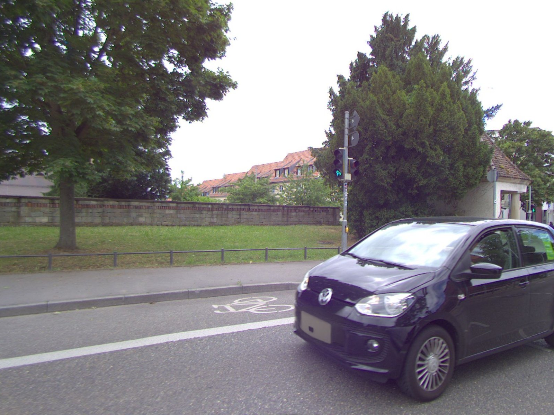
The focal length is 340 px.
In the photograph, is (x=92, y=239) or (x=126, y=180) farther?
(x=126, y=180)

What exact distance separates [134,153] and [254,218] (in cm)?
1170

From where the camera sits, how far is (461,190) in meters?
13.0

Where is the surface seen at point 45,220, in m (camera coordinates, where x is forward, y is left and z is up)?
(15.27, 9.98, -0.53)

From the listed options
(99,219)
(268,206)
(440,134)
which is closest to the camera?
(440,134)

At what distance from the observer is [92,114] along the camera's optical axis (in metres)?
6.79

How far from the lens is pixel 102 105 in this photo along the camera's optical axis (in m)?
7.05

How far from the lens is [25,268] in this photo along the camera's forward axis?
675 cm

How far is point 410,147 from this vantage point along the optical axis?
1355 cm

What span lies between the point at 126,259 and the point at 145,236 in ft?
14.8

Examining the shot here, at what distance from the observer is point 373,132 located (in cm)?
1246

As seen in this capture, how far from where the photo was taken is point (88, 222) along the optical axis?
1498 cm

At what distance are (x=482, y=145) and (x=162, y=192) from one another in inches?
628

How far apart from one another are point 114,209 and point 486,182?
16770 mm

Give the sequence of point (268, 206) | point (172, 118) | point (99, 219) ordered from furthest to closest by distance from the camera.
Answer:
point (268, 206) → point (99, 219) → point (172, 118)

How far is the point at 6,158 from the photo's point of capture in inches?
346

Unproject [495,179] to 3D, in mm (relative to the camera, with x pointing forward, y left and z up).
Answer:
(13833, -9144, 1133)

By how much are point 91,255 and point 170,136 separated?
14.4 feet

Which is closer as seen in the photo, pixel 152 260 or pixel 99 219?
pixel 152 260

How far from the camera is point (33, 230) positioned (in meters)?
12.2

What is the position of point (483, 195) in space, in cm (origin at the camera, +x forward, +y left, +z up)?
(1399, -871, 48)

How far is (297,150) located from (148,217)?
51.1 metres

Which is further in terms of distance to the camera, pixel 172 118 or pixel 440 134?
pixel 440 134
